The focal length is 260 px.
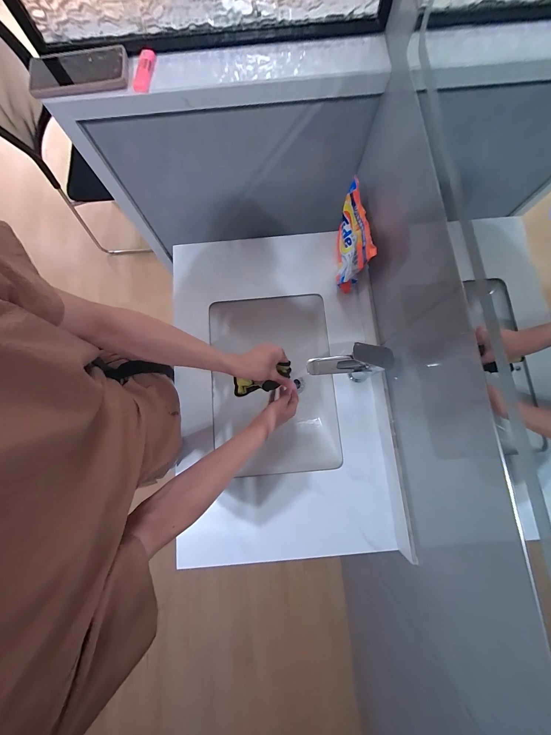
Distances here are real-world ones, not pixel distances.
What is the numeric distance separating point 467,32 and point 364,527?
95.9 cm

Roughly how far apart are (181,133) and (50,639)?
74.0cm

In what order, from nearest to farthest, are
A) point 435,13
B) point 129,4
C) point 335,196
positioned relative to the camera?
point 129,4 → point 435,13 → point 335,196

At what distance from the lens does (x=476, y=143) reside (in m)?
0.628

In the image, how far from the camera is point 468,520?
0.570 metres

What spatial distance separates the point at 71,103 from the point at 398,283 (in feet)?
2.651

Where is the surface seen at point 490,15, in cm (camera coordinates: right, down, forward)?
(37.7, -61.6, 46.3)

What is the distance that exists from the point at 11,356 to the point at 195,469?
0.331 m

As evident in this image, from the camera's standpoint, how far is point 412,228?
2.357 feet

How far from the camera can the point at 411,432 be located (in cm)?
71.2

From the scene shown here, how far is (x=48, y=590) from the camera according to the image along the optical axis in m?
0.198

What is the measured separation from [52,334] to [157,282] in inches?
57.71

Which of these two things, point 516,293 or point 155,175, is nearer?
point 155,175

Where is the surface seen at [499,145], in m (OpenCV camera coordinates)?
(0.538, -0.533, 0.634)

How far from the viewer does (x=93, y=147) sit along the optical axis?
0.533m

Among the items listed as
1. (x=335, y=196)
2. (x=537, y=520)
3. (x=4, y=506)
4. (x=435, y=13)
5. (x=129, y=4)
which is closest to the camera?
(x=4, y=506)

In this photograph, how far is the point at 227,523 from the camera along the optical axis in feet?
1.952

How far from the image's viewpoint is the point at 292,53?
47.1 cm

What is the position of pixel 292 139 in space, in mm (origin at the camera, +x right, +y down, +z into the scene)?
(36, -482, 559)

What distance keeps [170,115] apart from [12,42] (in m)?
1.198

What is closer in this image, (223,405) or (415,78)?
(415,78)

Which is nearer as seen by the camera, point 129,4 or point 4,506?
point 4,506

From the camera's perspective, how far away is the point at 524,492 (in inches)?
22.92
